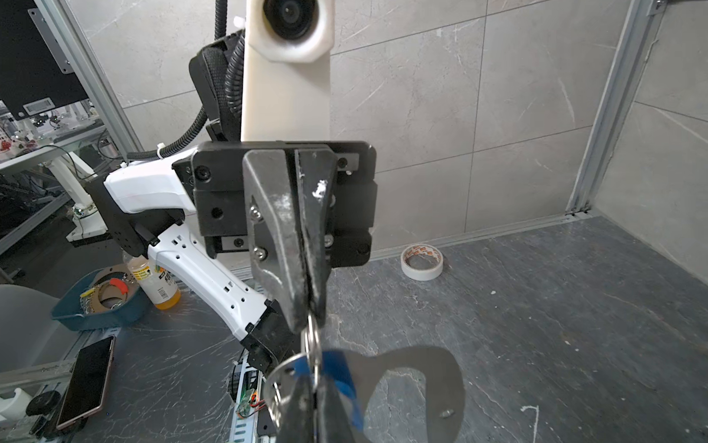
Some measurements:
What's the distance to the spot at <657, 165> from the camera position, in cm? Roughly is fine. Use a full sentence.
The camera is separated from the spot at <657, 165> by 67 cm.
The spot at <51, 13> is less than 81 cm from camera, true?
Yes
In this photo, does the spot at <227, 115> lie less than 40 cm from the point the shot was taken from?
Yes
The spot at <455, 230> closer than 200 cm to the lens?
Yes
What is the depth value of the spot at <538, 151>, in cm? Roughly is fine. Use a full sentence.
The spot at <538, 151> is at a depth of 75 cm.
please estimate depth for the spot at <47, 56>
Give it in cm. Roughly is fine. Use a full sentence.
The depth at the spot at <47, 56> is 55 cm.
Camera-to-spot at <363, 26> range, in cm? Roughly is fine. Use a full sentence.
The depth at the spot at <363, 26> is 55 cm.
